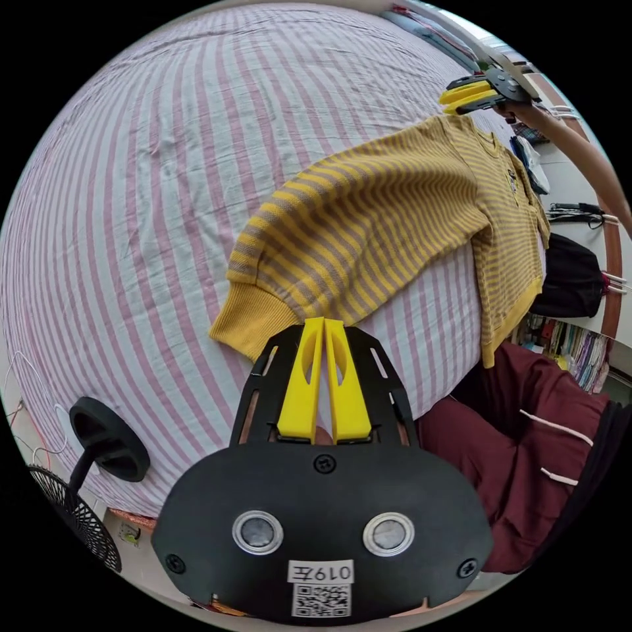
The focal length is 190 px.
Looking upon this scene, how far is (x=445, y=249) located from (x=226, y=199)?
28.2 cm

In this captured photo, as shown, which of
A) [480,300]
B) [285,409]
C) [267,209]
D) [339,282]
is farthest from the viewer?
[480,300]

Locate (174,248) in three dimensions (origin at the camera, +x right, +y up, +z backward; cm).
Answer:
(-13.6, 6.8, -13.5)

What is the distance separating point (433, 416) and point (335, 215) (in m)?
0.367

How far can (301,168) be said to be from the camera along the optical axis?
0.502 feet

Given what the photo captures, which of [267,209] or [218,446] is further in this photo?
[218,446]

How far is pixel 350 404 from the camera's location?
7.0 centimetres

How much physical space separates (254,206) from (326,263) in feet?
0.293

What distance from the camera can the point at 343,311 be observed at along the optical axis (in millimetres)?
195

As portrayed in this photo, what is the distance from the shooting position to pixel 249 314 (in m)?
0.165

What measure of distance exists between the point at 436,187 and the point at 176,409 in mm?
443

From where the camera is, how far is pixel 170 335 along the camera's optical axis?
148 millimetres

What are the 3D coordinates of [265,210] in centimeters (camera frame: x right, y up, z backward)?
(-4.5, 9.4, -13.8)

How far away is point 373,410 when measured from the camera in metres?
0.067

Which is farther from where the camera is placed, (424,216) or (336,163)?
(424,216)

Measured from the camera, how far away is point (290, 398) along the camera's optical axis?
2.84 inches

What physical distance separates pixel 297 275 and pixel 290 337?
0.271 feet

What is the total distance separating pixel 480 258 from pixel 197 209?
419 millimetres

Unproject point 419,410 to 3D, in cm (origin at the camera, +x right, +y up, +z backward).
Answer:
(16.9, -15.0, -26.3)

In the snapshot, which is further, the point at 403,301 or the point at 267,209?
the point at 403,301

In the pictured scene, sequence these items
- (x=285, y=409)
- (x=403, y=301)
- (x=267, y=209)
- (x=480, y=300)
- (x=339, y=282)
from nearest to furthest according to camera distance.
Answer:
(x=285, y=409) → (x=267, y=209) → (x=339, y=282) → (x=403, y=301) → (x=480, y=300)

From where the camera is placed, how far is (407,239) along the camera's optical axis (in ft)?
0.665

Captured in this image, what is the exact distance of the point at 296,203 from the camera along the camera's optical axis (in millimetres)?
141
